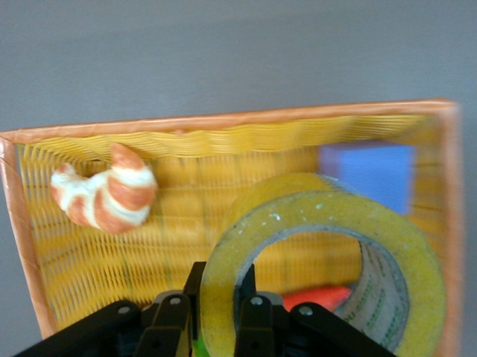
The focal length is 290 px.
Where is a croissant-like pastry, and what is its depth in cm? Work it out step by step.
Location: (105, 190)
Opposite edges: (62, 210), (153, 175)
Apparent span = sqrt((153 - 62)^2 + (210 - 175)^2) = 97 px
True span ≈ 9.6 cm
Depth = focal length * true span / apparent span = 290 * 9.6 / 97 = 28.7 cm
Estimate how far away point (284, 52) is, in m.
0.294
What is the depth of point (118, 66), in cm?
29.9
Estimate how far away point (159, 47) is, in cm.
29.5
